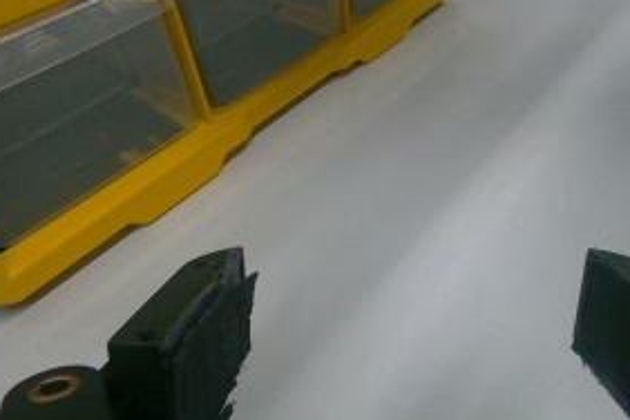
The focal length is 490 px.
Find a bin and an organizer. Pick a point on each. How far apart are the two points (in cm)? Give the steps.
Bin: at (43, 106), depth ≈ 19.7 cm
Organizer: at (83, 101), depth ≈ 21.0 cm
Offset across the image ≈ 1.1 cm
Depth offset = 21.0 - 19.7 = 1.3 cm
Total distance = sqrt(offset across the image^2 + depth offset^2) = sqrt(1.1^2 + 1.3^2) = 1.7 cm
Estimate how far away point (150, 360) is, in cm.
6.6
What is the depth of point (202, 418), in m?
0.07
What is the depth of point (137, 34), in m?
0.21
